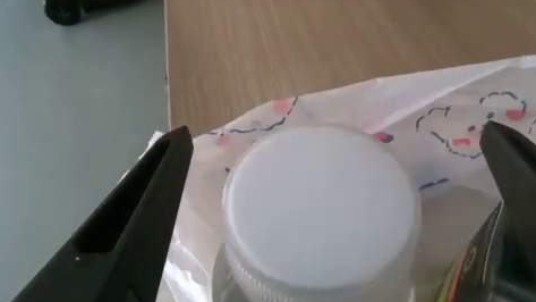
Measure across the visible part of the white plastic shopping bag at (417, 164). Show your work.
Actual size ~ 14.5 cm
Edges: (404, 75), (436, 288)
Apparent size = sqrt((436 - 404)**2 + (288 - 75)**2) = 215 px
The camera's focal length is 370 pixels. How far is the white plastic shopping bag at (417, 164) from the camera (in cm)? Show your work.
Distance from the camera = focal length * actual size / apparent size = 370 * 14.5 / 215 = 25.0 cm
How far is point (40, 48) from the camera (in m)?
1.489
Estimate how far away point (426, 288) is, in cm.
25.1
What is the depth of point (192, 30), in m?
0.447
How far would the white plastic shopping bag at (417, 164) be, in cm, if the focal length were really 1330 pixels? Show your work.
Distance from the camera = focal length * actual size / apparent size = 1330 * 14.5 / 215 = 89.7 cm
